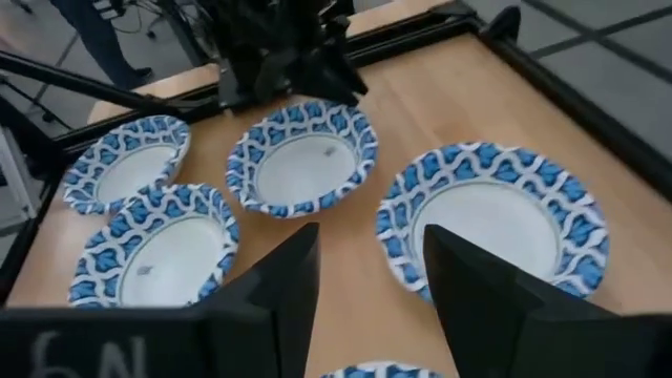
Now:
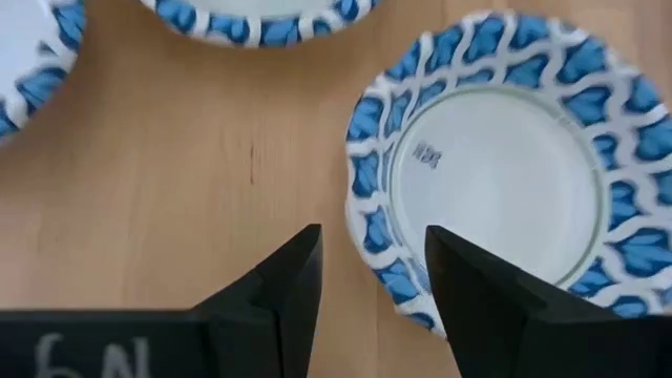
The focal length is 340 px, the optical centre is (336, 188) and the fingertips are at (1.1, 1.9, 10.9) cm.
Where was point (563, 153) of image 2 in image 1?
[511, 202]
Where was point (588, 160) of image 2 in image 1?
[528, 199]
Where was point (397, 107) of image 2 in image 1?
[399, 212]
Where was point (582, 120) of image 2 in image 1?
[509, 180]
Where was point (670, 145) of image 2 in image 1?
[553, 172]
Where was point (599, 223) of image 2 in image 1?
[554, 230]
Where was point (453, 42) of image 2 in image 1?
[413, 172]
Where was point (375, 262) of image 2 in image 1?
[414, 287]
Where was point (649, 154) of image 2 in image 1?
[549, 182]
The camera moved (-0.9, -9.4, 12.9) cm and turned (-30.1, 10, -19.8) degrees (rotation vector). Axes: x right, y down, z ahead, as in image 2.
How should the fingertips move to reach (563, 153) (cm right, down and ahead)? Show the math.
Same point in image 1: (511, 202)
Lens distortion: small
Corrected for the turn = (511, 202) rotated by (30.1, -10, 19.8) degrees = (468, 72)
Parallax in x = 468 - 563 = -95 px
Pixels from centre = 468 - 336 = 132 px
Depth = (focal length * move right - pixels from centre * move ahead) / parallax = (340 * (-0.9) - 132 * 12.9) / (-95) = (-306 - 1702.8) / (-95) = -2008.8 / (-95) = 21.1 cm
Right of the camera = (x - centre x) * depth / focal length = (563 - 336) * 21.1 / 340 = 14.1 cm
Down from the camera = (y - centre y) * depth / focal length = (153 - 188) * 21.1 / 340 = -2.2 cm
From the fingertips = (right, down, depth) - fingertips = (14.1, -2.2, 21.1) - (1.1, 1.9, 10.9) = (13.0, -4.1, 10.2) cm
If I closed now, would that point be between the fingertips? no
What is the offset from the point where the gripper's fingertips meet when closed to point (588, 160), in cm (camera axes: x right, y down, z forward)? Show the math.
Same point in image 1: (528, 199)
Lens distortion: small
Corrected for the turn = (528, 199) rotated by (30.1, -10, 19.8) degrees = (483, 75)
Parallax in x = 483 - 588 = -105 px
Pixels from centre = 483 - 336 = 147 px
Depth = (focal length * move right - pixels from centre * move ahead) / parallax = (340 * (-0.9) - 147 * 12.9) / (-105) = (-306 - 1896.3) / (-105) = -2202.3 / (-105) = 21.0 cm
Right of the camera ~ 15.8 cm
Down from the camera ~ -1.8 cm
From the fingertips = (right, down, depth) - fingertips = (15.8, -1.8, 21.0) - (1.1, 1.9, 10.9) = (14.7, -3.7, 10.1) cm
If I closed now, would that point be between the fingertips? no
